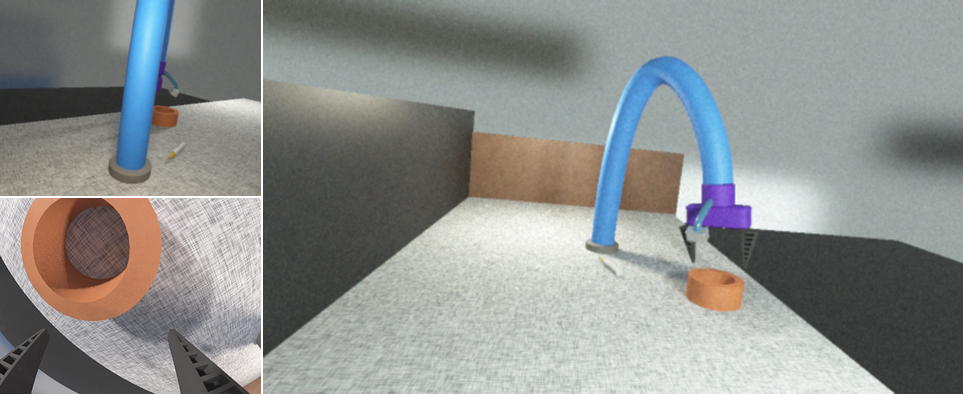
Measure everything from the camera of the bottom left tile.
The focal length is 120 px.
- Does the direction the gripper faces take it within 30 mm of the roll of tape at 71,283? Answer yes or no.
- no
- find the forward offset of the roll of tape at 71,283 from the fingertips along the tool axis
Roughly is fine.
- ~32 mm
